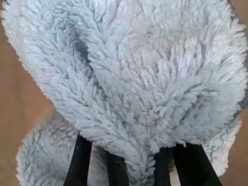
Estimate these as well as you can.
### From where this photo was taken, how far away is the spot at (x=7, y=182), in millimetres? A rough figure will do. Number only.
491

### What's the camera depth reading for the spot at (x=11, y=176), in millimetres? A rough figure will do. Number only.
485

### From the camera, how far is the spot at (x=23, y=85), in millimetres? A rough figure will do. Number only.
422

### Kindly provide the distance between the spot at (x=11, y=176) and the spot at (x=23, y=85). Measure in millimetres. A rough figure will do. Number only.
150

### What's the camera depth reading for the spot at (x=247, y=139), in millimetres? A rough figure will do. Number only.
461

### Tell me the distance between the spot at (x=7, y=182) and the spot at (x=247, y=139). Measure in millimetres. A rough figure will do. Number only.
340

